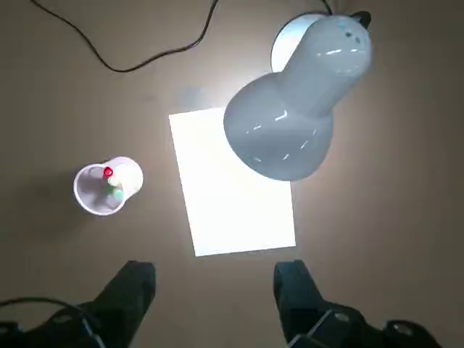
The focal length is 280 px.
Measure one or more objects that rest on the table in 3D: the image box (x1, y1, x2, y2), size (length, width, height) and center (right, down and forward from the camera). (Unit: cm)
1. gray desk lamp: [224, 14, 372, 181], [23.2, 9.8, 34.0], [6.3, -13.1, 34.4] cm

